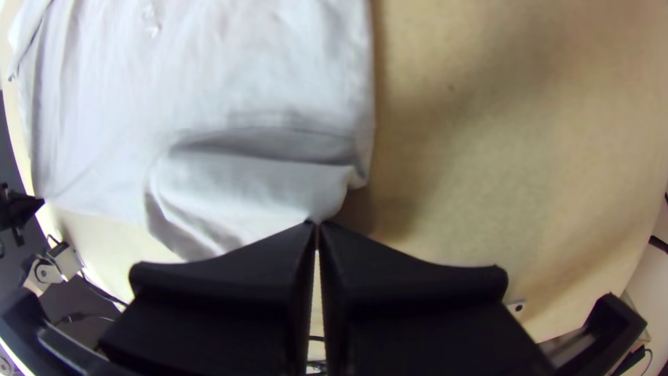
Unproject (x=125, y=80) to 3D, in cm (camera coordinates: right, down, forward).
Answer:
(-16.7, -8.1, 15.5)

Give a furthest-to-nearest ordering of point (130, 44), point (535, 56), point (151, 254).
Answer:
point (151, 254) > point (130, 44) > point (535, 56)

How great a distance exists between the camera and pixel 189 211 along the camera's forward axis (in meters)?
0.177

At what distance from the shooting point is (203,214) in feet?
0.572

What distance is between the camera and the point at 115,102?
166 millimetres

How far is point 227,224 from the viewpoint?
17.5cm

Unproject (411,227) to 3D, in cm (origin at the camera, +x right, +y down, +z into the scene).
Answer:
(5.0, 2.6, 16.8)

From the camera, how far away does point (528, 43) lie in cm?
10.5

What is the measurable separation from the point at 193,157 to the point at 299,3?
0.118 m

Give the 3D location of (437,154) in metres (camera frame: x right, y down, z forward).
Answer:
(0.059, -0.018, 0.144)

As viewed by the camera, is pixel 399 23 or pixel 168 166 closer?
pixel 399 23

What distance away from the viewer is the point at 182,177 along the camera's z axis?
16.4cm

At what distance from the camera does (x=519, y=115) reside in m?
0.124

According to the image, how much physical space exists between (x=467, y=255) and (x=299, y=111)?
149 millimetres

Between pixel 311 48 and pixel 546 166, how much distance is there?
162 millimetres

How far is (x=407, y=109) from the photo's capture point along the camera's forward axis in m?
0.136

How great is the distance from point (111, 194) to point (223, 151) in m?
0.181

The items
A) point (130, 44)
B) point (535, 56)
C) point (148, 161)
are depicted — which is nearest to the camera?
point (535, 56)

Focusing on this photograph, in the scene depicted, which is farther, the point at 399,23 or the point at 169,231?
the point at 169,231

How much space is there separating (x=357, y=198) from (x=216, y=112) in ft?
0.341

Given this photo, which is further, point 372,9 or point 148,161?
point 148,161

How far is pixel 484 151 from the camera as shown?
0.452 feet

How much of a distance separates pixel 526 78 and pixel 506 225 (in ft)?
0.317
